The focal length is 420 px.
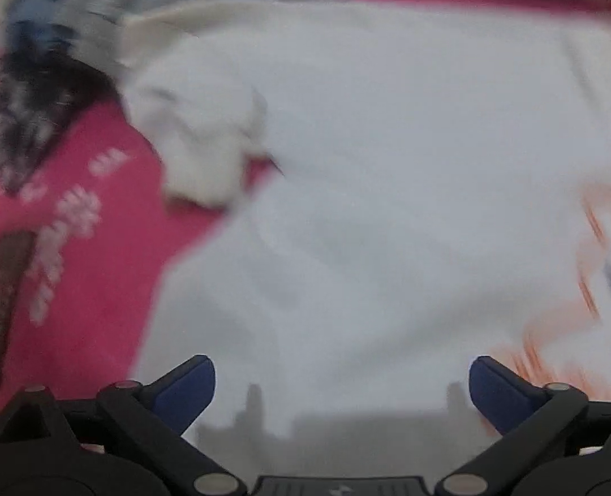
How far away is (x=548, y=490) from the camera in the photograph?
0.159 feet

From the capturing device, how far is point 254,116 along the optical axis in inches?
11.28

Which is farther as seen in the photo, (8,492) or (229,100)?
(229,100)

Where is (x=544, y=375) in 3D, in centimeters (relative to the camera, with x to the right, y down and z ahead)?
(12.0, 6.3, 18.1)

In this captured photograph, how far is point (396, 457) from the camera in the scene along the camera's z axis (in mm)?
184

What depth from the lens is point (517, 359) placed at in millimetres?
188

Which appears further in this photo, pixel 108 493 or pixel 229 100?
pixel 229 100

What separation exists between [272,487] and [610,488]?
0.054 meters

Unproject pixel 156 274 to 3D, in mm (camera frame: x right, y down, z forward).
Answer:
(-103, 17, 280)

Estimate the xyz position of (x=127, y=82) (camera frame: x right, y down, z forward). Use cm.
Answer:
(-15.7, -14.7, 32.7)

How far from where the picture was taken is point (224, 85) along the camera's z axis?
0.977 ft

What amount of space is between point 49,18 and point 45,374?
34.2 cm

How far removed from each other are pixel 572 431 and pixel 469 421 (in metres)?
0.122

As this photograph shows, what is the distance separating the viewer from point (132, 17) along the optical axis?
301 millimetres

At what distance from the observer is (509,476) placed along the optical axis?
0.055m

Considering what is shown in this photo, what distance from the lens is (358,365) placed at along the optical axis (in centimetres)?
21.0

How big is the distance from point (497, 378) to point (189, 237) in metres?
0.227

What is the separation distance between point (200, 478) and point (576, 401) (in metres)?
0.081

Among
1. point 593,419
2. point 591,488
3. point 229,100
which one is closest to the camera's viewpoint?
point 591,488

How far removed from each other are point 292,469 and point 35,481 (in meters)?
0.169

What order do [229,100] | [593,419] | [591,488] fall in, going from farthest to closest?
[229,100]
[593,419]
[591,488]

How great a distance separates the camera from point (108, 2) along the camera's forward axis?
0.307 metres

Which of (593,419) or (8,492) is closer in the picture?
(8,492)
